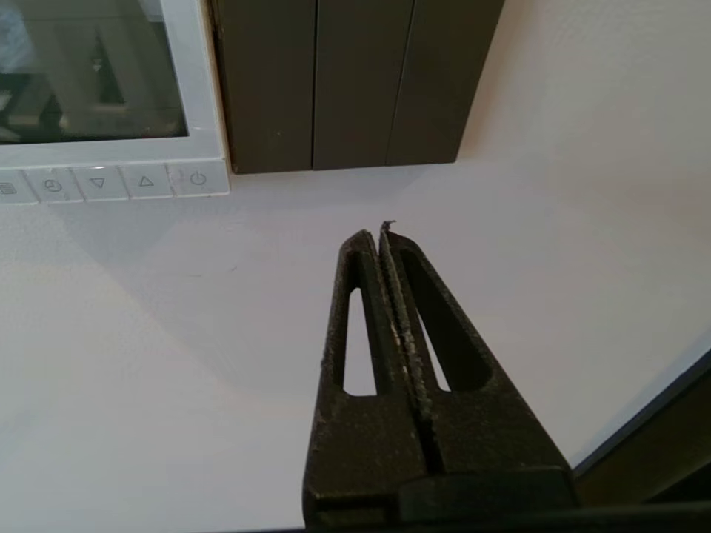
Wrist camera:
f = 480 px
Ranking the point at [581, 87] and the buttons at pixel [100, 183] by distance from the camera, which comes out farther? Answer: the point at [581, 87]
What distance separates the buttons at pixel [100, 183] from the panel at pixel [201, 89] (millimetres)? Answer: 56 mm
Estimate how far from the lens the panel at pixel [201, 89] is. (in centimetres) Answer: 14.6 cm
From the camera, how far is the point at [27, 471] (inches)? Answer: 14.5 in
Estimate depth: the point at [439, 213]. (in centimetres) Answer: 23.1 cm
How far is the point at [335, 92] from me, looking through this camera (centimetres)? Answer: 16.3 cm
